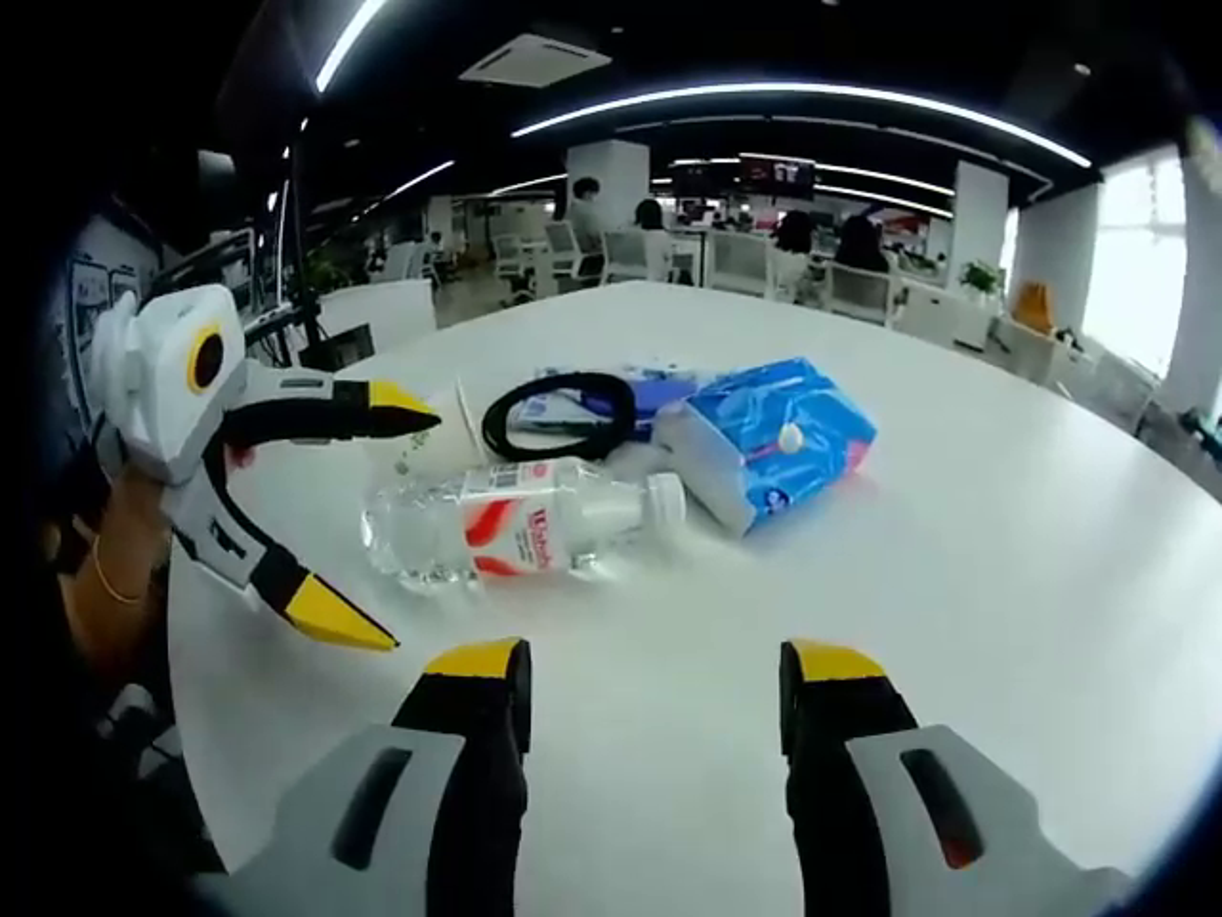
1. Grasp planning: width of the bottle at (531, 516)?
Approximately 6.0 centimeters.
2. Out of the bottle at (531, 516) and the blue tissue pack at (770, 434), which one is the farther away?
The blue tissue pack.
